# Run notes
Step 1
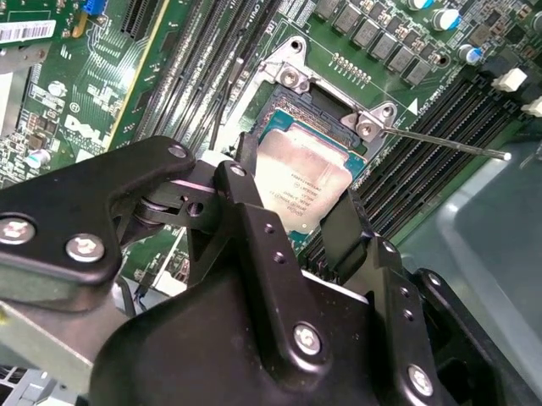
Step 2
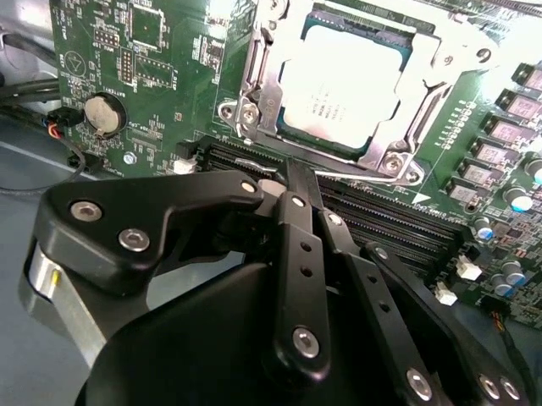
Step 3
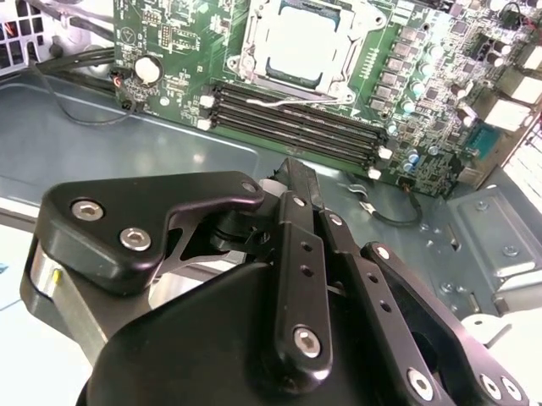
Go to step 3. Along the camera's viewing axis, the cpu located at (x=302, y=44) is 0.24 m out.
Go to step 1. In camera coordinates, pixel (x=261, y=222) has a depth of 0.09 m.
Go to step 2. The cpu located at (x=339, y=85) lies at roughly 0.14 m from the camera.
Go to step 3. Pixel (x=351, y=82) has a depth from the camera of 0.26 m.
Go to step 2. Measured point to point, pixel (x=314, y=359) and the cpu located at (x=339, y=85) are 0.11 m apart.
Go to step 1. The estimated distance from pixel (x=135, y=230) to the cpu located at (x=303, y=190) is 0.08 m.
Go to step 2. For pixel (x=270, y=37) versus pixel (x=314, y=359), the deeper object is pixel (x=270, y=37).
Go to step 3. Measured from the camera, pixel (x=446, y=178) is 0.29 m away.
